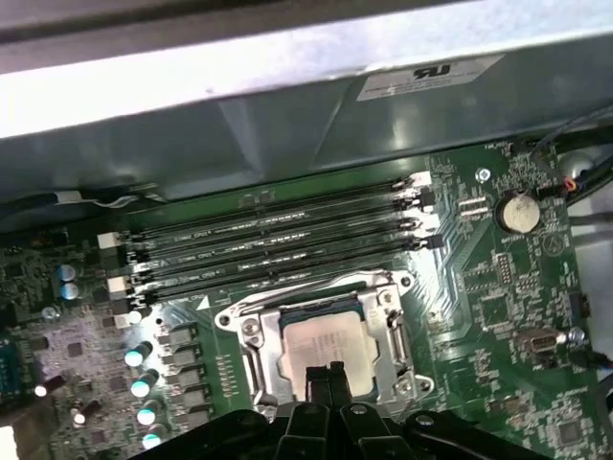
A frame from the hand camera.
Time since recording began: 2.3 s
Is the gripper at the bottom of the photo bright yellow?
No, it is black.
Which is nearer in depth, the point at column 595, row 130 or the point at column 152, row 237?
The point at column 152, row 237.
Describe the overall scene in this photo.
The photo looks down into a metal computer case holding a green circuit board. A processor sits in a silver metal frame near a row of long dark memory slots, with a round coin battery off to the right. A black gripper reaches in from the bottom edge.
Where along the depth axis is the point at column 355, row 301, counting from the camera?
7.5 inches.
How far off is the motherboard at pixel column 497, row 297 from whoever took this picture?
7.9 inches.
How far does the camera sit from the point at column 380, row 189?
7.6 inches.
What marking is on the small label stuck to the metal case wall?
It has a bold black mark that looks like a backwards R joined to a U.
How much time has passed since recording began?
2.3 seconds have passed since recording began.
